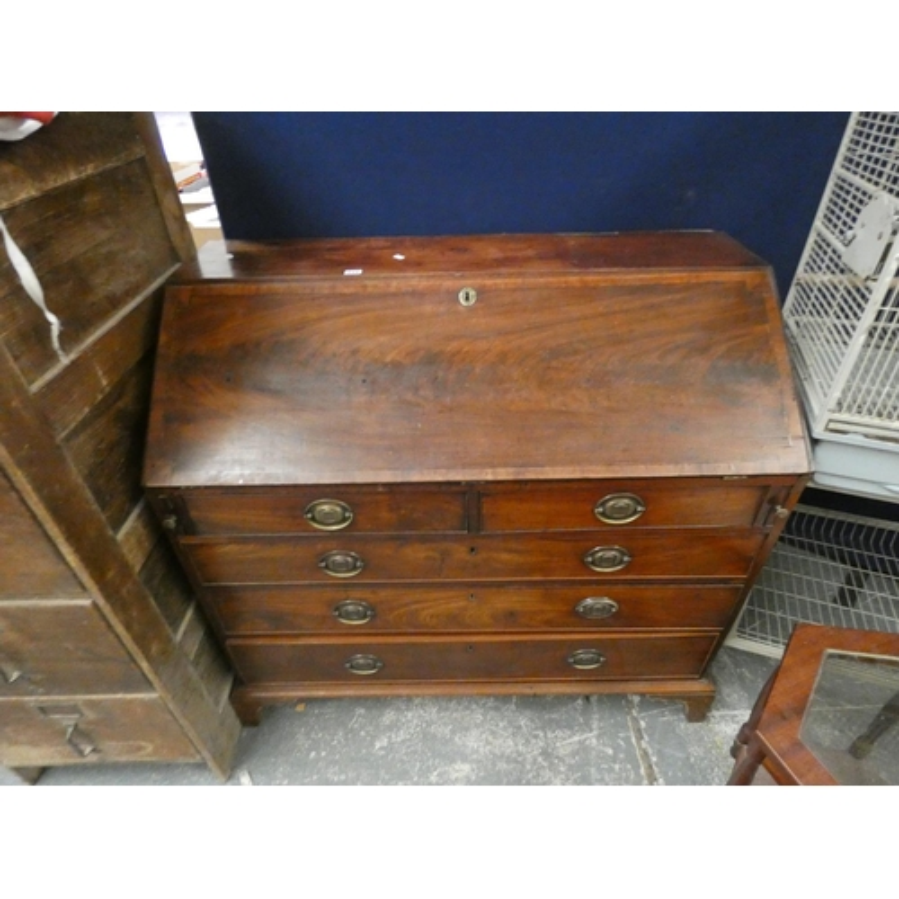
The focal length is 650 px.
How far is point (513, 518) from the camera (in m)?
1.125
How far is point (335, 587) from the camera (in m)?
1.250
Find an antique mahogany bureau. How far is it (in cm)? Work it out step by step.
Location: (473, 459)
Edge pixels: (144, 470), (808, 448)
Size in pixels = √((808 - 144)² + (470 - 448)²) = 664 px
True size ≈ 118.1 cm
Distance = focal length × true size / size in pixels = 650 × 118.1 / 664 = 115.6 cm
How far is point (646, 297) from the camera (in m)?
1.168
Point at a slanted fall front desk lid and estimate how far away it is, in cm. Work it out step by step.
Location: (475, 362)
Edge pixels: (157, 367), (783, 356)
Size in pixels = √((783 - 157)² + (367 - 356)²) = 626 px
True size ≈ 109.1 cm
Distance = focal length × true size / size in pixels = 650 × 109.1 / 626 = 113.3 cm
